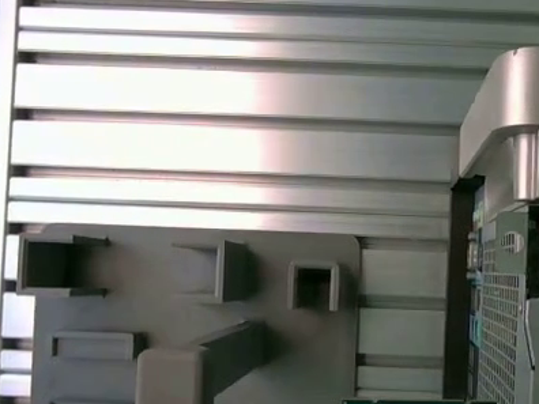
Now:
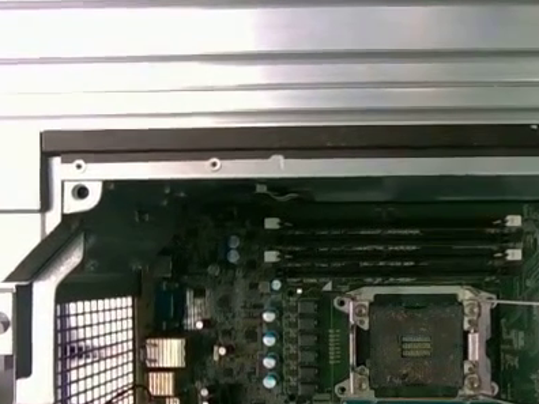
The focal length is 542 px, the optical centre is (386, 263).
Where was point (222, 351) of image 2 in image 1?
out of view
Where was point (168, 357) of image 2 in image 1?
hidden
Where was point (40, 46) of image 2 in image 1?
out of view
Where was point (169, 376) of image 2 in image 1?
hidden
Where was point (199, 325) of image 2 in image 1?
hidden
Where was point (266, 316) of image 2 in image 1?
out of view
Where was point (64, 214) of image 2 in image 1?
out of view
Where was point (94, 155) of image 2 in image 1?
out of view
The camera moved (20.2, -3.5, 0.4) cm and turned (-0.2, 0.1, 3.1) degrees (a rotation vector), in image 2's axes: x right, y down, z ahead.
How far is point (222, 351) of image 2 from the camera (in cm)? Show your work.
Same point in image 1: out of view, so can't triangulate
Estimated depth ≈ 33.2 cm
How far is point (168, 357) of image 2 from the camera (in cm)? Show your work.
Same point in image 1: hidden, so can't triangulate
Estimated depth ≈ 31.5 cm
